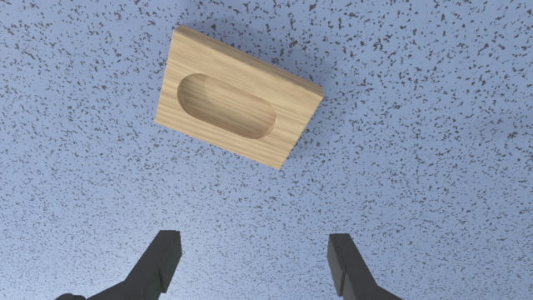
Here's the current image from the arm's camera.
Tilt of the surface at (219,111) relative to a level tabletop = 0°
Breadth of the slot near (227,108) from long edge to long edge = 2.6 centimeters
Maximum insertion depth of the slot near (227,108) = 0.6 centimeters
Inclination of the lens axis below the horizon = 54°
